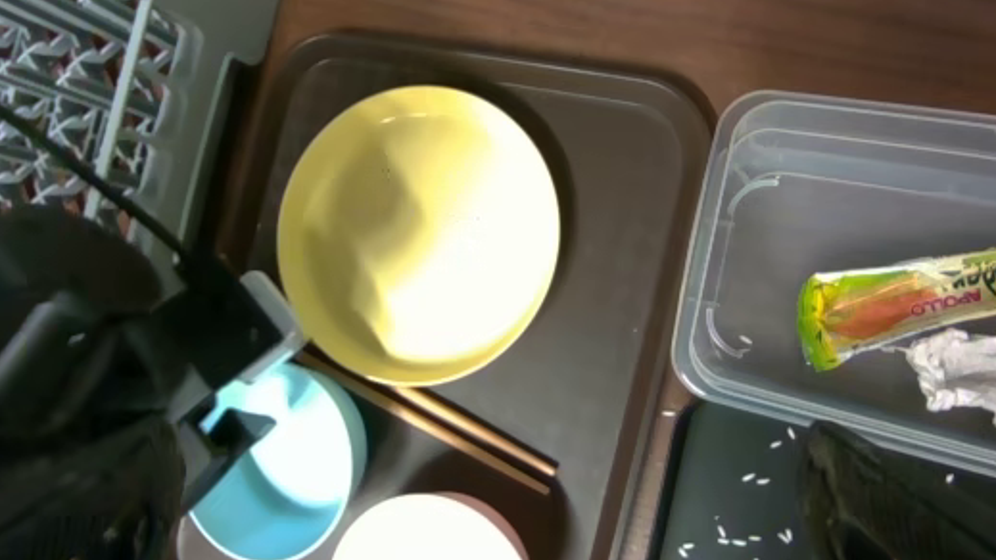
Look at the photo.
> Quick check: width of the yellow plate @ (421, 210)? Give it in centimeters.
Roughly 18.3 centimeters.
